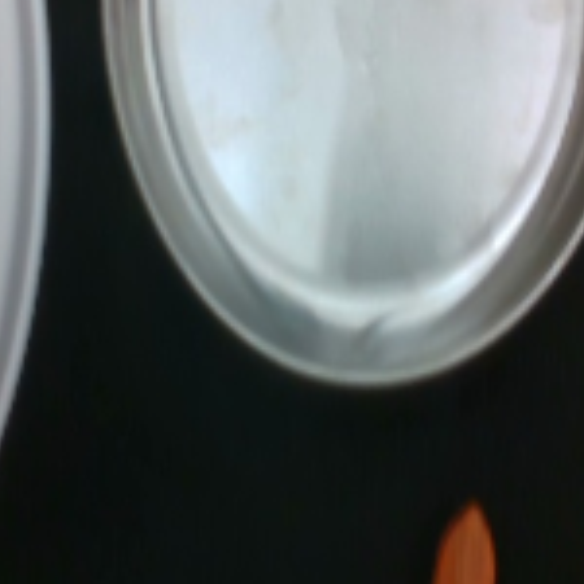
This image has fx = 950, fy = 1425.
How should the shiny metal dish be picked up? Grip it gently by its raised rim and keep it level.
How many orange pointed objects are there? One
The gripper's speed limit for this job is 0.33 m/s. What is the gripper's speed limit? The gripper's speed limit is 0.33 m/s.
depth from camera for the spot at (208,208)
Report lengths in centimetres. Approx. 30.0 cm
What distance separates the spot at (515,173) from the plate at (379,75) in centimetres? Approx. 4.7 cm
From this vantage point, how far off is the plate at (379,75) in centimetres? Approx. 30.1 cm
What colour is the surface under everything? Black
